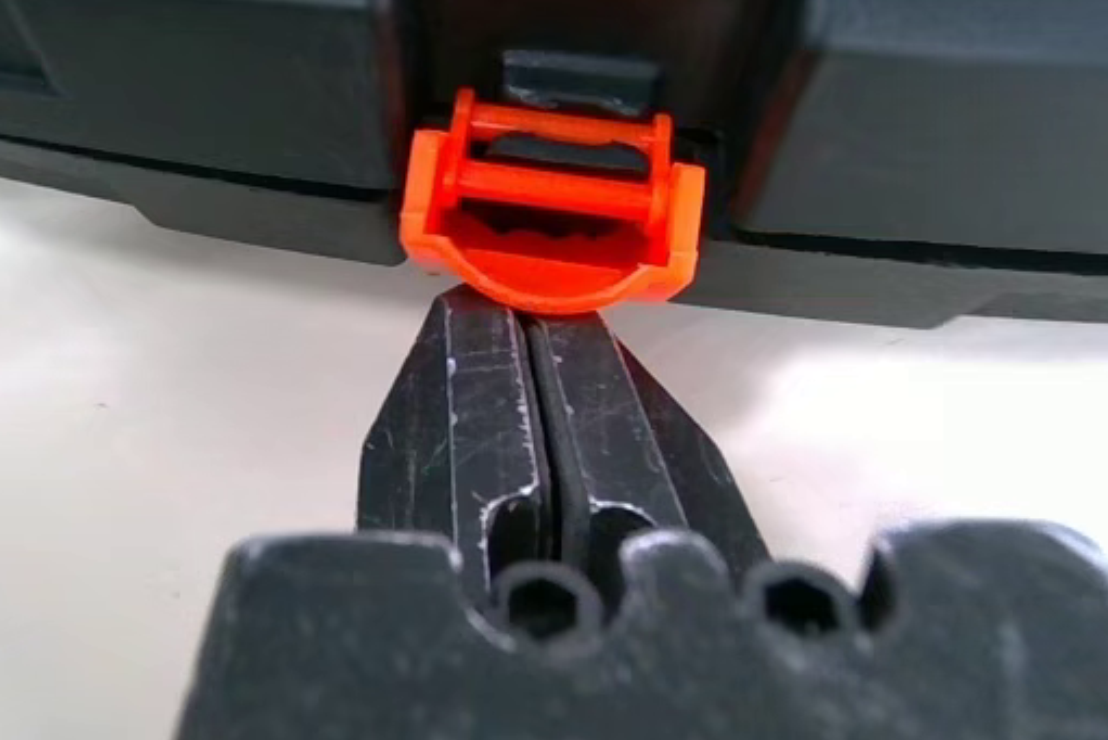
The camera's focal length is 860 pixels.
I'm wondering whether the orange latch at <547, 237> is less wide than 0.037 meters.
Yes
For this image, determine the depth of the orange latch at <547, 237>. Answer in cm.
8.3 centimeters
